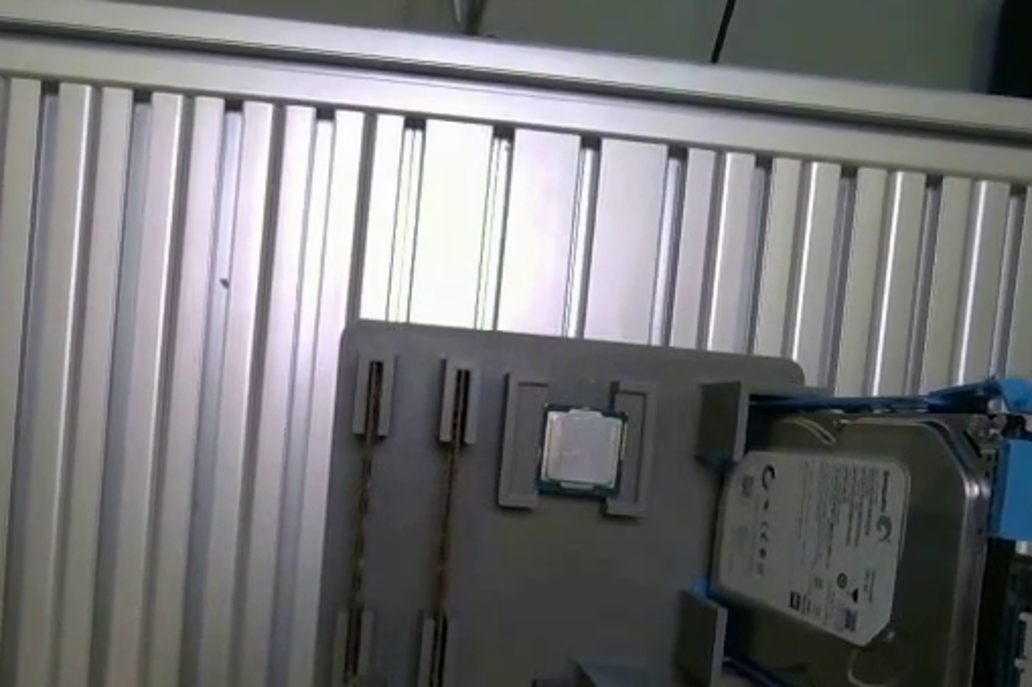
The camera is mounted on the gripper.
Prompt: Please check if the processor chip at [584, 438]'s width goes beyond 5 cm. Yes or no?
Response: No.

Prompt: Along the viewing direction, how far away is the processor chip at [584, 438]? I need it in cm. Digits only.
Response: 34.0

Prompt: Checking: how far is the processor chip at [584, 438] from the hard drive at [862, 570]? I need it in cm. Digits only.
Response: 12.0

